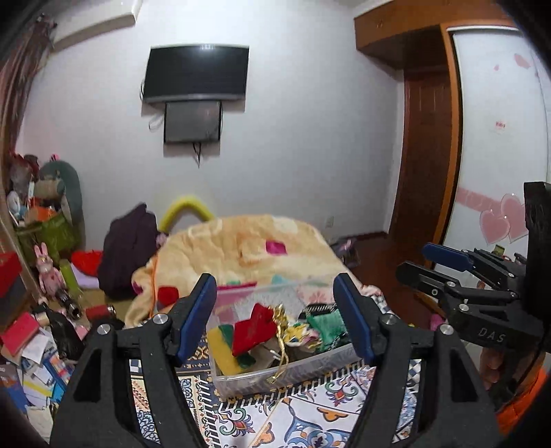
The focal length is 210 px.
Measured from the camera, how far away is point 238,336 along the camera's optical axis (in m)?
0.217

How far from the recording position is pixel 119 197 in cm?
124.4

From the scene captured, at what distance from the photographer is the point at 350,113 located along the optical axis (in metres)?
1.679

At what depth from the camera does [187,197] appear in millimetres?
1452

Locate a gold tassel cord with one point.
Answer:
[282, 345]

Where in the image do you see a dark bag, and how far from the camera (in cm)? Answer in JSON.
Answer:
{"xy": [127, 252], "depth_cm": 65.9}

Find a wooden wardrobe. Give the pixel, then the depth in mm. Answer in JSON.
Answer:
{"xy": [430, 155], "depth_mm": 1599}

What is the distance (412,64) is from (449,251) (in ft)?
8.039

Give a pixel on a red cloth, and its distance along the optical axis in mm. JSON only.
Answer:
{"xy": [255, 327], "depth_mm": 211}

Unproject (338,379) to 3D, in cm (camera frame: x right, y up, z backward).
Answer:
(9.1, -23.0, -23.7)

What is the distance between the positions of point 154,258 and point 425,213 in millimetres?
2250

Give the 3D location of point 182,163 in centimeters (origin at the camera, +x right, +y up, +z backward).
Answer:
(-66.2, 41.6, -136.0)

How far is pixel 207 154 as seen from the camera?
140.3 centimetres

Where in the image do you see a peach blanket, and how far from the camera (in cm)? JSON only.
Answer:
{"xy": [248, 248], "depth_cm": 79.2}

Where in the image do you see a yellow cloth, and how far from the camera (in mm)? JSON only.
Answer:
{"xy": [224, 352], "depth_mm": 202}

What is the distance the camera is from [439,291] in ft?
0.351

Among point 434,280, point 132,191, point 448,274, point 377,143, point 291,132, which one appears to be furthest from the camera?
point 377,143

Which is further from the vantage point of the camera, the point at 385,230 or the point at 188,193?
the point at 385,230

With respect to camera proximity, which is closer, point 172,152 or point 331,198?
point 172,152

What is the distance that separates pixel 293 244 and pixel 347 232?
146.0 cm

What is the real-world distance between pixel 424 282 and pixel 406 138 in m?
2.383

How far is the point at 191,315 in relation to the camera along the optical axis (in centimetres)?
8.1

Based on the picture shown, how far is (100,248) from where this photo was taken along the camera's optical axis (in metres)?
1.276
